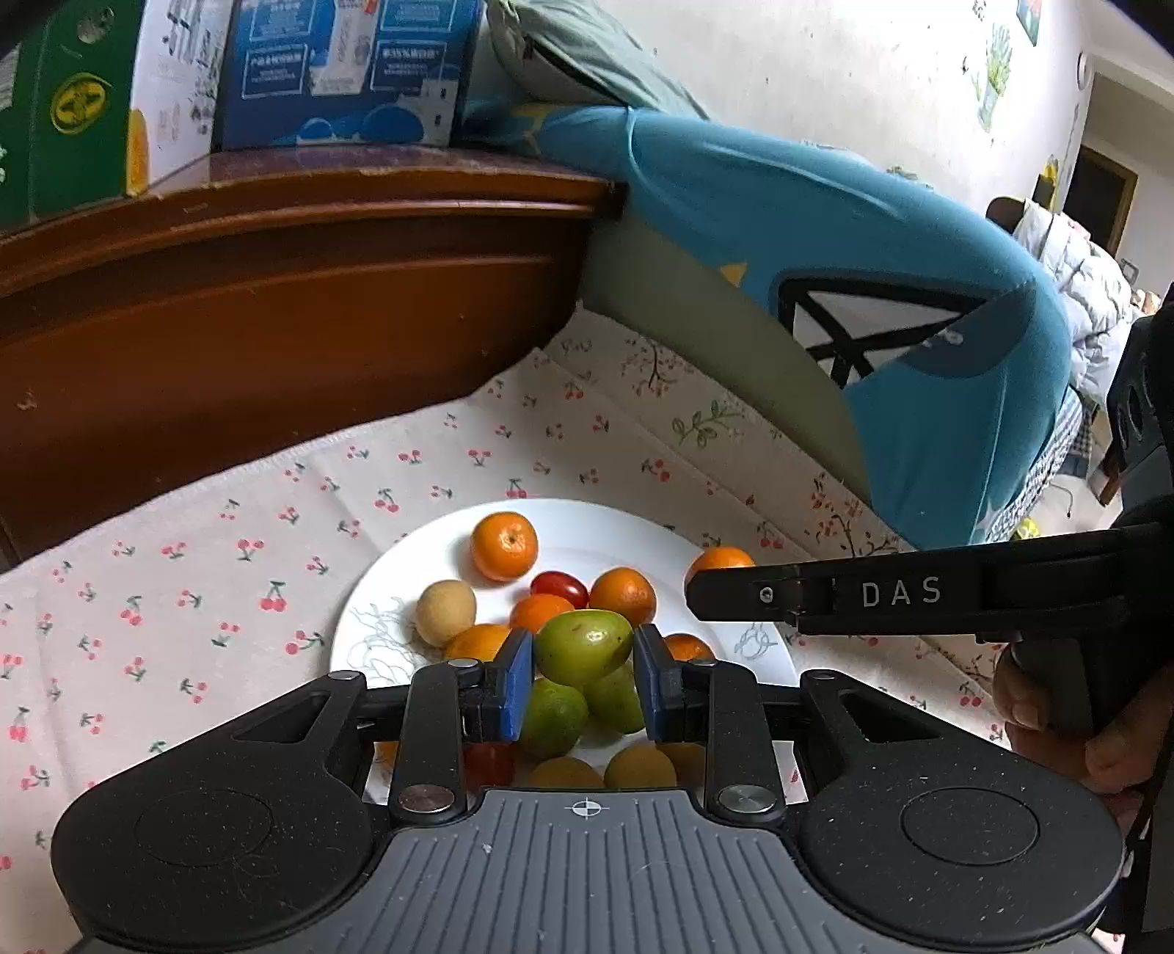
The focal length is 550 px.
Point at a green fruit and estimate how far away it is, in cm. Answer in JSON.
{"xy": [580, 647], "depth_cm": 14.4}
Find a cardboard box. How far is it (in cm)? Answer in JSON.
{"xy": [315, 71], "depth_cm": 33.2}
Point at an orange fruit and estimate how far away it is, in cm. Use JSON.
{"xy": [503, 544], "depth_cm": 25.0}
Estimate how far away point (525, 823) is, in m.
0.057
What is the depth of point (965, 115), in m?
1.054
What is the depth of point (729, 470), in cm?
31.0
